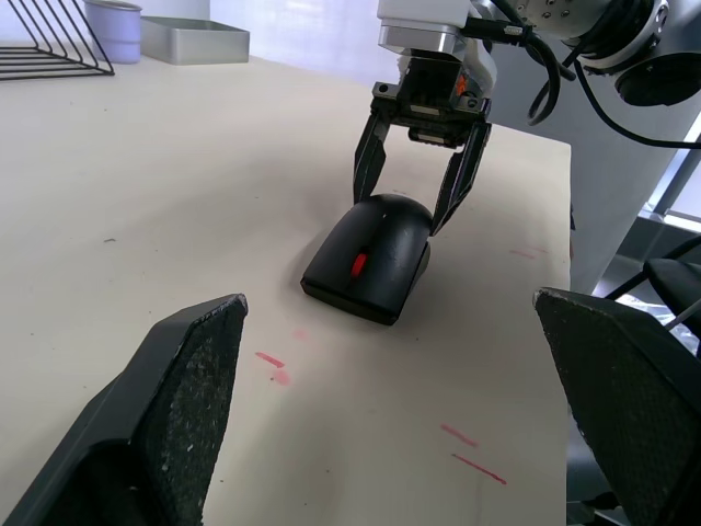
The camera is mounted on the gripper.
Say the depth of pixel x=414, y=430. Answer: 17.4 cm
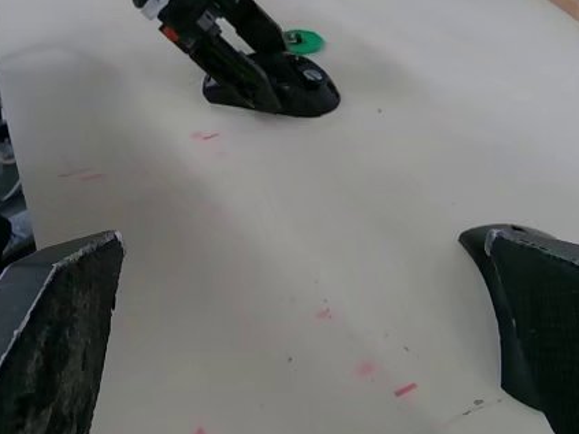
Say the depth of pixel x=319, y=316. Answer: 27.2 cm
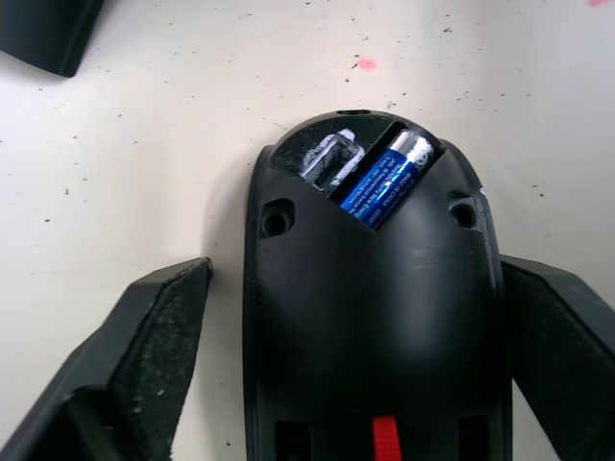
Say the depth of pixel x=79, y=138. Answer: 11.9 cm
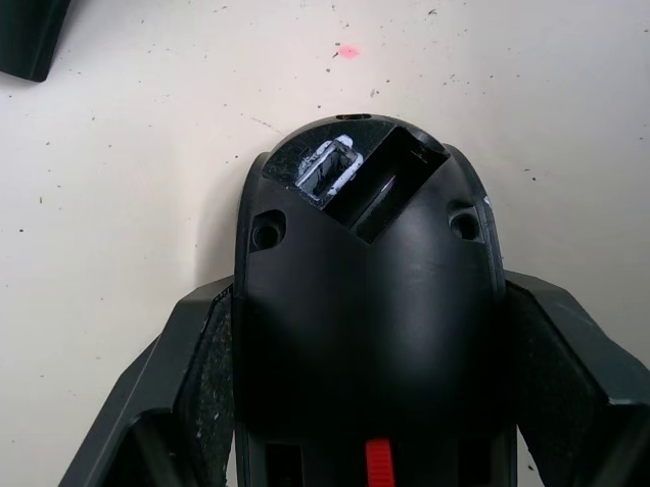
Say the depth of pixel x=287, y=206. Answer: 8.2 cm
